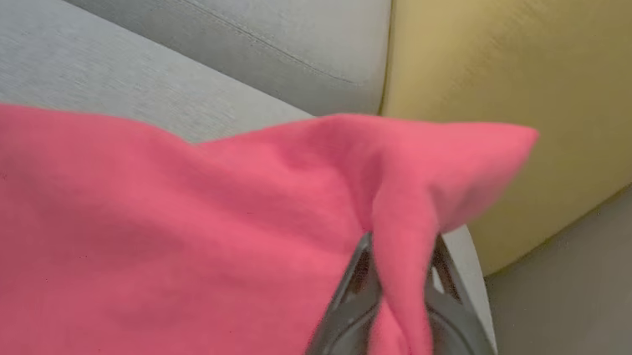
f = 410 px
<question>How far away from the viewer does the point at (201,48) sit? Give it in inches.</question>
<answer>19 in.</answer>
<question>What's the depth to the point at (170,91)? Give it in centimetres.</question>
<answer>34 cm.</answer>
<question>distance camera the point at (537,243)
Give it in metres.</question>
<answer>0.55 m.</answer>
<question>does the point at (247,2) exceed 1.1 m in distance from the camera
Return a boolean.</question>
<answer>False</answer>
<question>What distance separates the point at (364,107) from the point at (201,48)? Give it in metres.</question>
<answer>0.20 m.</answer>
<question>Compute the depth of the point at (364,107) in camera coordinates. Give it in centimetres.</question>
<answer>55 cm.</answer>
